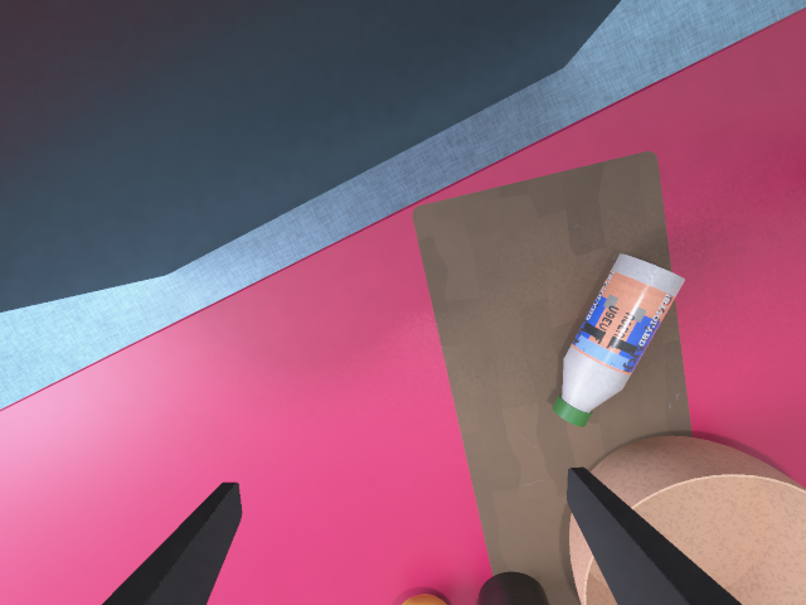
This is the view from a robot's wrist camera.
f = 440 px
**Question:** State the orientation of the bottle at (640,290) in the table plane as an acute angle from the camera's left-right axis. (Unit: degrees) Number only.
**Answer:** 67

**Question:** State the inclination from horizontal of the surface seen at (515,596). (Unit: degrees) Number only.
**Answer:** 88

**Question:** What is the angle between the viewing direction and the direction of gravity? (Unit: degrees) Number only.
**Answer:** 12

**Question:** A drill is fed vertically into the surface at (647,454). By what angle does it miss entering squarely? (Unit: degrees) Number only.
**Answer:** 80

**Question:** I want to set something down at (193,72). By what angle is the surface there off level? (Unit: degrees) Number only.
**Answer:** 90

